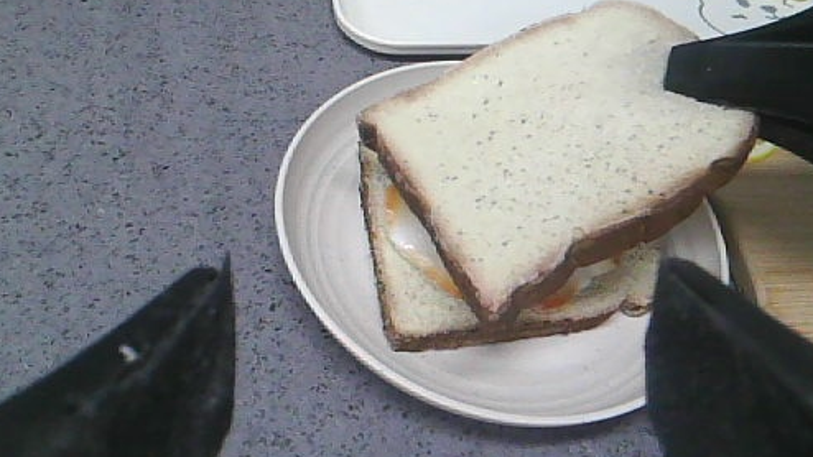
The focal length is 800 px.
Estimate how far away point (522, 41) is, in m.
0.344
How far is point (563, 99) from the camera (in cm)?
31.9
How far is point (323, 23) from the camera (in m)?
0.461
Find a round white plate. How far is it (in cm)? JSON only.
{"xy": [585, 377], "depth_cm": 31.7}
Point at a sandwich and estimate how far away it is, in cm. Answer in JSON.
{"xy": [543, 163], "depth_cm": 30.0}
